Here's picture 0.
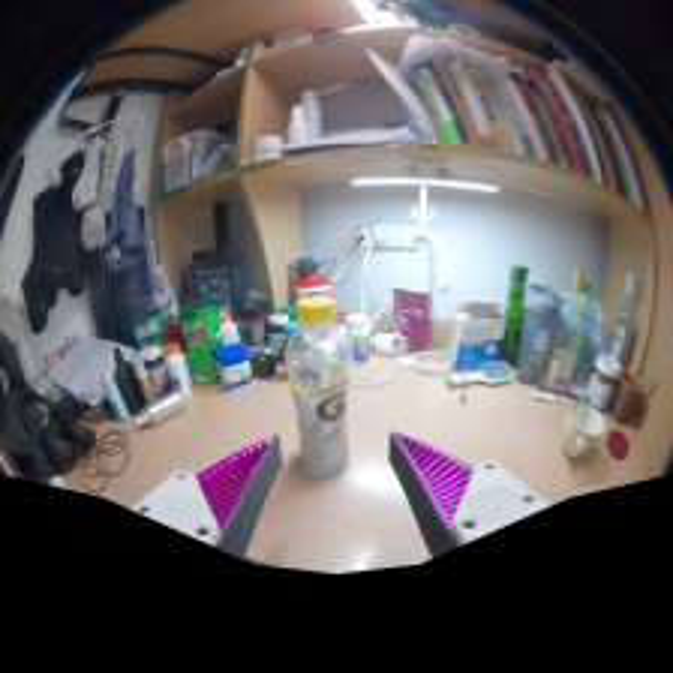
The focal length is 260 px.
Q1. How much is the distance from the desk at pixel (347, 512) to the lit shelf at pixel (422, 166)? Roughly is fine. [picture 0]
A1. about 589 mm

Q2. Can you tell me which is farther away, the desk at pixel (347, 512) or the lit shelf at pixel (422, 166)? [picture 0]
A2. the lit shelf

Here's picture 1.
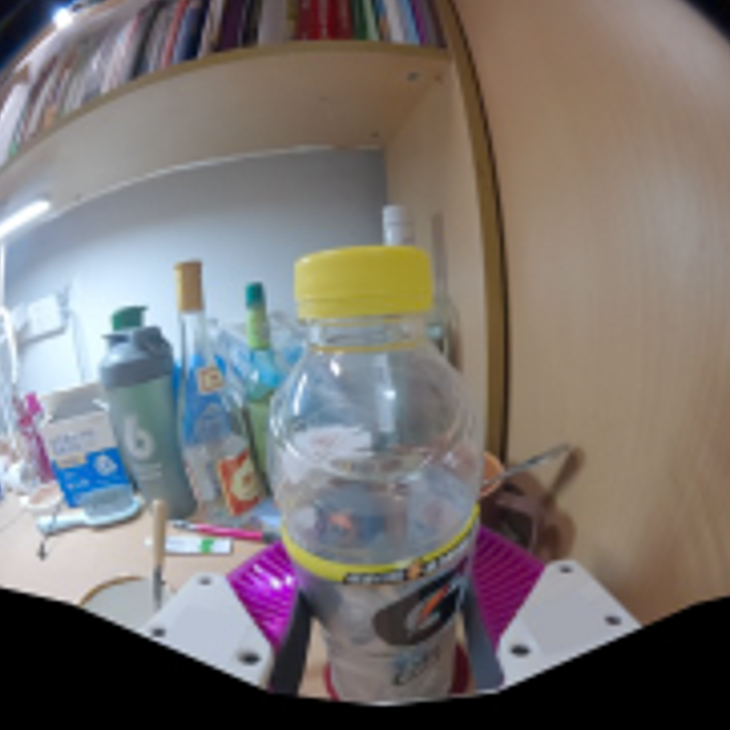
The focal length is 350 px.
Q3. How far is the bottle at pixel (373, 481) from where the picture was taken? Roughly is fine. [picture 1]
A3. about 71 mm

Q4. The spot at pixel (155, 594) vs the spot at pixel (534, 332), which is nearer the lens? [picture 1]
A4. the spot at pixel (155, 594)

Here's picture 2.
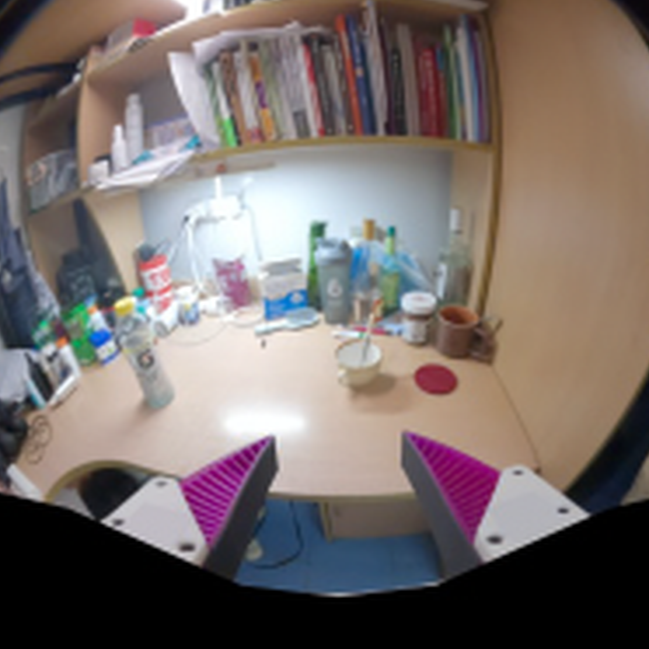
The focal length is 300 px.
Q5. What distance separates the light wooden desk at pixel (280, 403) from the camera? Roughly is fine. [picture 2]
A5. about 590 mm

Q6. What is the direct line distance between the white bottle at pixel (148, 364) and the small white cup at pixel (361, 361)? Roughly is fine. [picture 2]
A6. about 440 mm

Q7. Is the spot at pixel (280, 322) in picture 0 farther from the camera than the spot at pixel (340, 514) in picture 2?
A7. no

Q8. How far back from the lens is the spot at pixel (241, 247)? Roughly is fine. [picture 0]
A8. about 927 mm

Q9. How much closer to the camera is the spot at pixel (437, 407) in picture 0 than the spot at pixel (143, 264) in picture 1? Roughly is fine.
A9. 84 mm

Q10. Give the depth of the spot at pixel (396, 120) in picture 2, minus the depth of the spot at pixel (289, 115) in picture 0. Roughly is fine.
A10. -90 mm

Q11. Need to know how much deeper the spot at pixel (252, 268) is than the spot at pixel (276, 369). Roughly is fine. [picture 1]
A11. about 194 mm

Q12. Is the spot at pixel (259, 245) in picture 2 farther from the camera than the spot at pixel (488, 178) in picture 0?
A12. yes

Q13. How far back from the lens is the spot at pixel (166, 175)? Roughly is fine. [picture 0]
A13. about 540 mm

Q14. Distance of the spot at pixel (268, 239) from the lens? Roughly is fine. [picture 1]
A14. about 584 mm

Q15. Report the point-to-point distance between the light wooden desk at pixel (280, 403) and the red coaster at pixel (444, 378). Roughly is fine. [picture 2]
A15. about 349 mm

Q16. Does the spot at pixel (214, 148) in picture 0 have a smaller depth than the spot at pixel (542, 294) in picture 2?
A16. no

